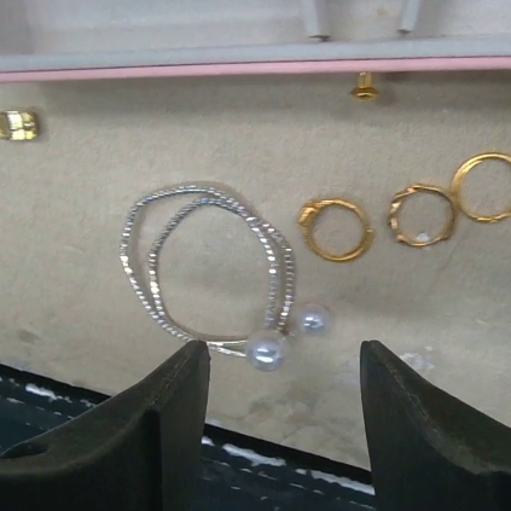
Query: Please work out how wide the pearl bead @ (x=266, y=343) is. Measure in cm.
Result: 1.4 centimeters
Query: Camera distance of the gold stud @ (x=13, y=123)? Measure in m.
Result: 0.176 meters
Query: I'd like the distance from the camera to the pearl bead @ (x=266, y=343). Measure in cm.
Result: 18.2 centimeters
